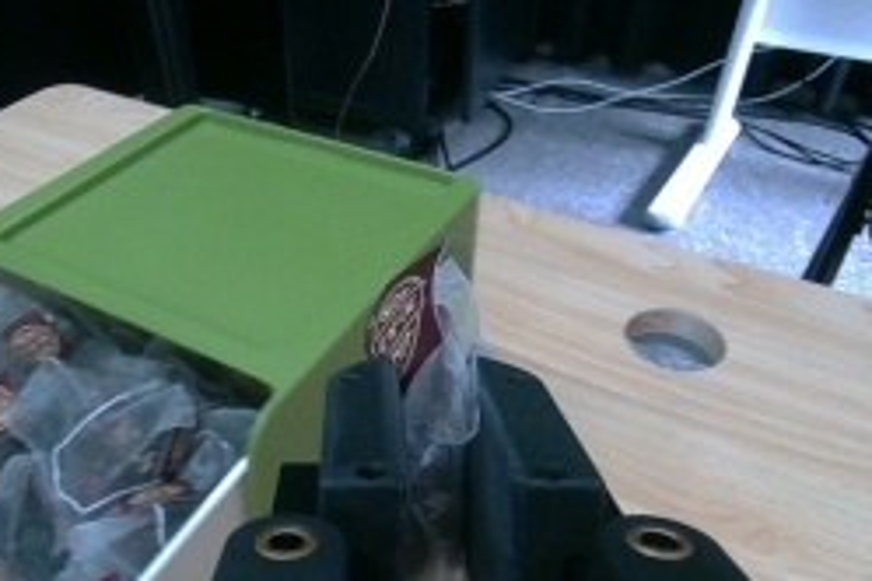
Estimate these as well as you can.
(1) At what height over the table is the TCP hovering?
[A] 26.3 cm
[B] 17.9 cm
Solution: B
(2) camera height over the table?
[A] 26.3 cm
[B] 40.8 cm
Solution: A
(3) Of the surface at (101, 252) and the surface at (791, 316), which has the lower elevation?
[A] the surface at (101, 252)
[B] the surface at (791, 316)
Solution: B
